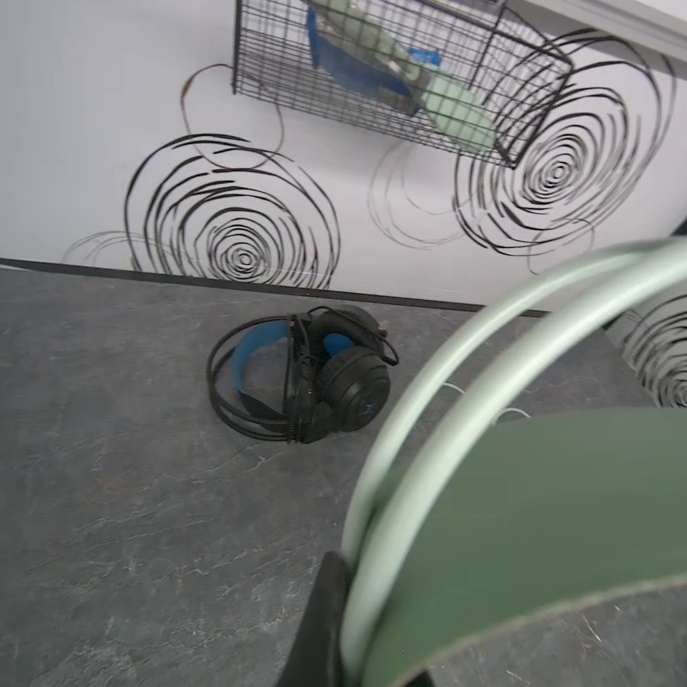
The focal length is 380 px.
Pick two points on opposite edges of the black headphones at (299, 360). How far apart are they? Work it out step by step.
Physical size ≈ 16.6 cm
Opposite edges: (290, 314), (315, 441)
Apparent size = √((315 − 290)² + (441 − 314)²) = 129 px
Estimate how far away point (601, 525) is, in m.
0.063
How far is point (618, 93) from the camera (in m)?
0.517
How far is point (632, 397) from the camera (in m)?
0.682
